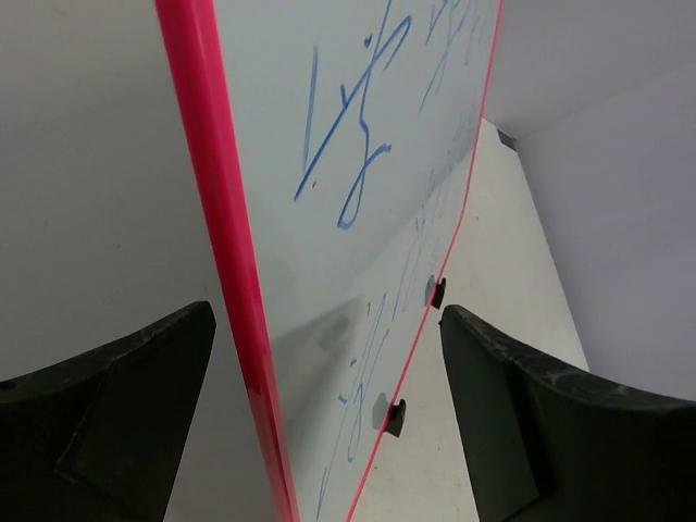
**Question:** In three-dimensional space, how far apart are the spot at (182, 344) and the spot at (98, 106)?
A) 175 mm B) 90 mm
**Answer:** A

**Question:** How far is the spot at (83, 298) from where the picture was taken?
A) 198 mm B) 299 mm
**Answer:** A

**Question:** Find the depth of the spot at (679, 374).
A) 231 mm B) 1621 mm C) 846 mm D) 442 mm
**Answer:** C

